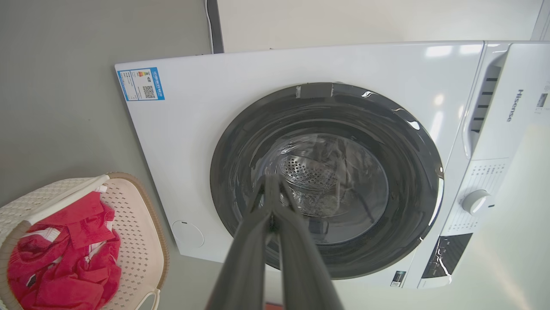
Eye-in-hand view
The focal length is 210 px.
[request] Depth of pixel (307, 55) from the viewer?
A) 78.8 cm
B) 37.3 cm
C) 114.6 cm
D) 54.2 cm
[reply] B)
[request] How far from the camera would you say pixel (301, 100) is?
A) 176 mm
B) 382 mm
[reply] B)
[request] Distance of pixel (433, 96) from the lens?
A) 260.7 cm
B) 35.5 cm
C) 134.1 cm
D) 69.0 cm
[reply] B)
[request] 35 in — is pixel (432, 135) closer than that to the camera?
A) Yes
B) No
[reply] A)
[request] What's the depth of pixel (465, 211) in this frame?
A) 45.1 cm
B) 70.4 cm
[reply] A)
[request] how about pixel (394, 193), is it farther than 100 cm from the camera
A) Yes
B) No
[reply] B)
